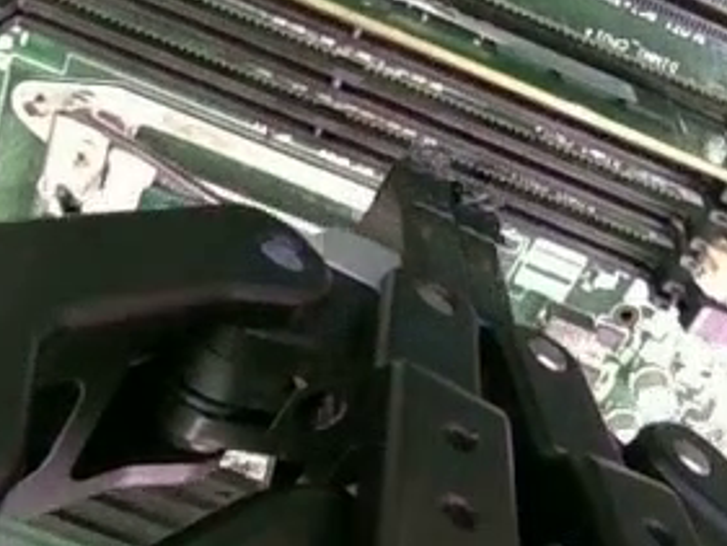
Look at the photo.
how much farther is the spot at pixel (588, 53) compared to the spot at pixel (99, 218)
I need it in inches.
3.2 in
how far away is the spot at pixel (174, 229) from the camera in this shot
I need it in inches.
4.2 in
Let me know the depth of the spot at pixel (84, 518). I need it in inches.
9.9 in
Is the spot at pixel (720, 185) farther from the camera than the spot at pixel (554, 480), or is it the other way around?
the spot at pixel (720, 185)
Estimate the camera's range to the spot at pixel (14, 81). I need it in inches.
7.9 in
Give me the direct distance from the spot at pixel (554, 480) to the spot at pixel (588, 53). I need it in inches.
4.0 in
